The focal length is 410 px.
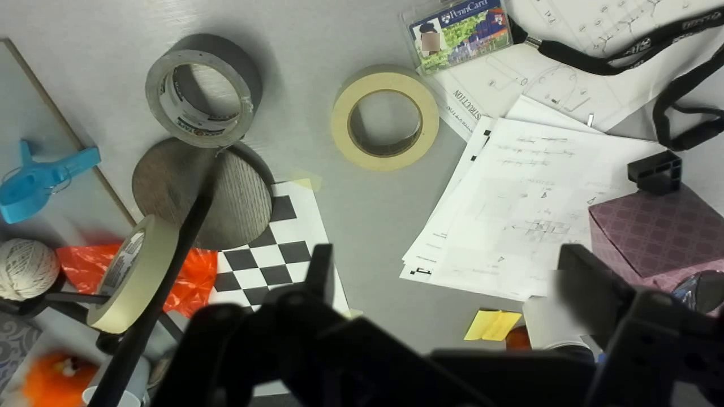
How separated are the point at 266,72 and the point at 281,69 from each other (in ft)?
0.054

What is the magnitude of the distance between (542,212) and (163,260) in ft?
1.518

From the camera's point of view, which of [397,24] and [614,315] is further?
[397,24]

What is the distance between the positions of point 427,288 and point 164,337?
458 millimetres

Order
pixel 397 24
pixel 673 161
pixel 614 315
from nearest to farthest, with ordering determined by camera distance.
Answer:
1. pixel 614 315
2. pixel 397 24
3. pixel 673 161

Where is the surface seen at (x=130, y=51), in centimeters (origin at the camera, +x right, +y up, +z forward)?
(-23.9, 15.7, 42.5)

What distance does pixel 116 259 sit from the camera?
430mm

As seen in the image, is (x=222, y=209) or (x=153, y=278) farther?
(x=222, y=209)

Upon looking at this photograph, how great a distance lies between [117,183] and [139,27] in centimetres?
21.0

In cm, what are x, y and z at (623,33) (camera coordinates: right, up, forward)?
(26.0, 17.2, 41.6)

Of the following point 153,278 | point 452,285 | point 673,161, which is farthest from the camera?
point 452,285

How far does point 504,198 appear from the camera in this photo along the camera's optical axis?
0.545 m

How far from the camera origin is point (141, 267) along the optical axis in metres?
0.353

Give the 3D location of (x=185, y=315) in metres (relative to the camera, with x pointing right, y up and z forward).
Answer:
(-0.284, -0.178, 0.661)

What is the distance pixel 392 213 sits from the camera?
0.561 m

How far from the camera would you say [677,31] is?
407 mm

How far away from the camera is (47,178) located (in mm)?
444

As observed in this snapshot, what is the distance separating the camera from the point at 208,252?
59.6 cm

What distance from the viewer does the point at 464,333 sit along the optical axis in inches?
28.46

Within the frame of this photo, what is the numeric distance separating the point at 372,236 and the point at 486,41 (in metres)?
0.292

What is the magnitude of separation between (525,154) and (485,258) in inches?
7.00

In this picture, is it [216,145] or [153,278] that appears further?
[216,145]

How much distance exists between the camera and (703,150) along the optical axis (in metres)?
0.502
